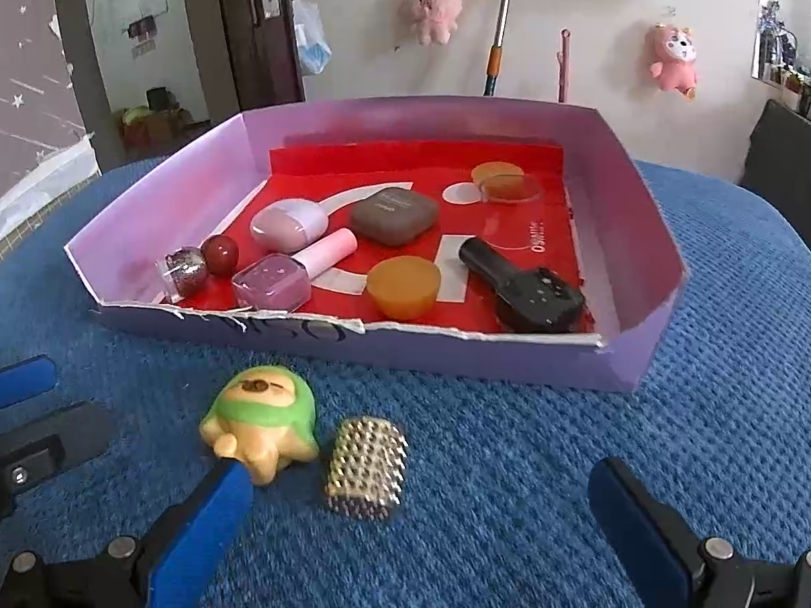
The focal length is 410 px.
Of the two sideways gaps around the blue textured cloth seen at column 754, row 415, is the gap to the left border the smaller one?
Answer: no
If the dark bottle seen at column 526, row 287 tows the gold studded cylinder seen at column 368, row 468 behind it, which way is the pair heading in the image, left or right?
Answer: right
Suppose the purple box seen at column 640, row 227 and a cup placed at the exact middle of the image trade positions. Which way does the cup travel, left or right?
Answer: right
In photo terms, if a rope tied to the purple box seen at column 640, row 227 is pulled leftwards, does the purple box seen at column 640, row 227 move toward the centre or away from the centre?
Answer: toward the centre
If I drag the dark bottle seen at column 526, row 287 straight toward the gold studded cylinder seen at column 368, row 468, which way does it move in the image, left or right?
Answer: left
